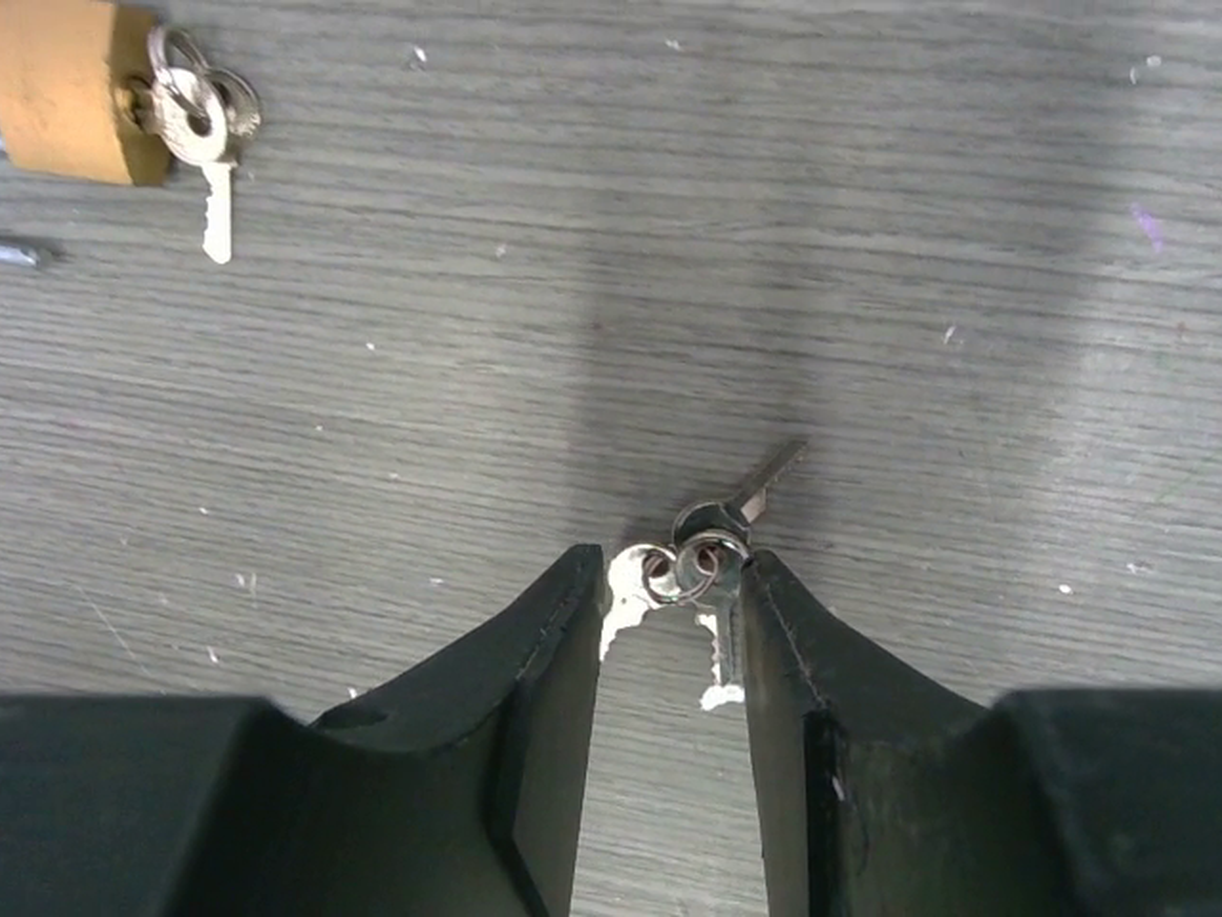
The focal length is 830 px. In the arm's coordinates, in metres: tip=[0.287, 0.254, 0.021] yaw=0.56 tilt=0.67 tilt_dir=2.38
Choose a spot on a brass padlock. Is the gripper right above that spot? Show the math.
Brass padlock: pixel (65, 46)
Going straight down, the gripper lands at: (673, 556)
Error right in the image ≈ -0.103 m
Error up in the image ≈ 0.090 m
Image right, in the arm's axes = (cos(yaw), sin(yaw)) = (cos(0.56), sin(0.56)) = (0.847, 0.531)
Image up, in the arm's axes = (-sin(yaw), cos(yaw)) = (-0.531, 0.847)
Move = error right · image right + error up · image up = -0.103 · (0.847, 0.531) + 0.090 · (-0.531, 0.847) = (-0.135, 0.022) m
New position = tip + move = (0.287, 0.254) + (-0.135, 0.022) = (0.152, 0.276) m
Distance to move = √((-0.135)² + 0.022²) = 0.137 m
Lined up (within 0.02 m)? 0.137 ≥ 0.02, so no
